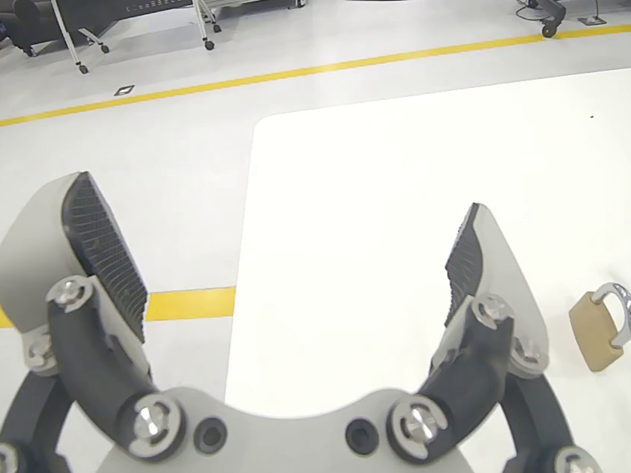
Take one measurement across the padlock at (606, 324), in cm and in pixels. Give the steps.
True span ≈ 4.2 cm
Endpoints: (591, 292), (621, 355)
Span in the image = √((621 − 591)² + (355 − 292)²) = 70 px
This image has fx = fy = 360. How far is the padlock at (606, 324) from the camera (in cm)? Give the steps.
Distance = focal length × true span ÷ span in the image = 360 × 4.2 ÷ 70 = 21.6 cm
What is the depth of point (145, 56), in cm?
274.8
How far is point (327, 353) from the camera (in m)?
0.279
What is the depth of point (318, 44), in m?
2.366
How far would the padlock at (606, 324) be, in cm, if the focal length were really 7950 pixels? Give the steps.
Distance = focal length × true span ÷ span in the image = 7950 × 4.2 ÷ 70 = 477.0 cm
